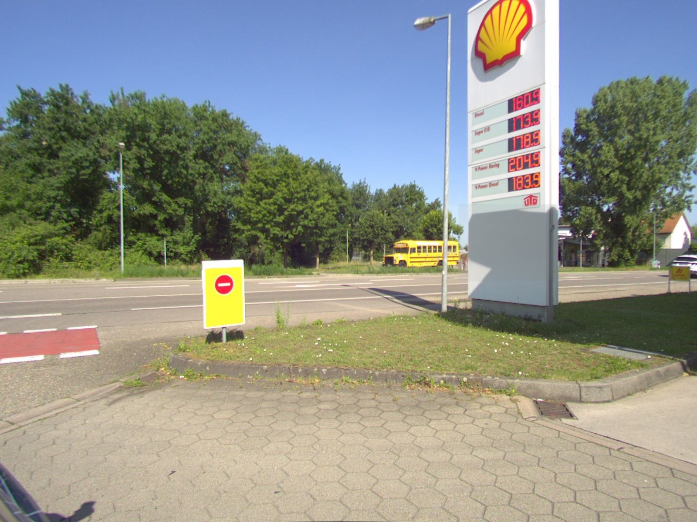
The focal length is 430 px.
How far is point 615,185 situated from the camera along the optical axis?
5703 cm

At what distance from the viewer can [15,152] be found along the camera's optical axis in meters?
32.8

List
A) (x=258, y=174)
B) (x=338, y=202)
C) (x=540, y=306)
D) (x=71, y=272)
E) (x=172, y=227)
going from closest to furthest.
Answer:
(x=540, y=306) → (x=71, y=272) → (x=258, y=174) → (x=172, y=227) → (x=338, y=202)

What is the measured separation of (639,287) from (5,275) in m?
34.5

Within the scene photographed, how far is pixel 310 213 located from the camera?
32.2 meters

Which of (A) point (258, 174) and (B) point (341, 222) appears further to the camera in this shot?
(B) point (341, 222)

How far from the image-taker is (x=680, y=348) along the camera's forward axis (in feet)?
20.6

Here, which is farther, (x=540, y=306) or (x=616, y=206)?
(x=616, y=206)

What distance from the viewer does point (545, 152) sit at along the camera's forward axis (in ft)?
27.8

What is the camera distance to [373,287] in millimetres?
18777

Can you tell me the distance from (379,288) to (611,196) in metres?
53.2

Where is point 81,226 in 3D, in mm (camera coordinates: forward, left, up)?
(35258, 21883, 2721)

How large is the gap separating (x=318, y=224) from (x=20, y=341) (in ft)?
86.5

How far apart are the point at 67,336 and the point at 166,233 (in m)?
33.5

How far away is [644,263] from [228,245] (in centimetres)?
7078

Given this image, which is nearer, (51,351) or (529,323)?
(51,351)

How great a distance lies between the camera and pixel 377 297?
48.7ft

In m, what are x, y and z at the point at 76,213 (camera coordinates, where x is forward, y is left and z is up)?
(32.51, 20.48, 3.46)

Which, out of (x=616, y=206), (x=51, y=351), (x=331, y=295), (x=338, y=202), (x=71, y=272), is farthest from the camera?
(x=616, y=206)

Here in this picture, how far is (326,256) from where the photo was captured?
7247cm

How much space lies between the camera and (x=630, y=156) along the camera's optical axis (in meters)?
57.7

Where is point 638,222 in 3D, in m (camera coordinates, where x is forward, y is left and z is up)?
(58.82, -38.97, 4.97)

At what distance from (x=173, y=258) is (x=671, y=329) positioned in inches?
1535
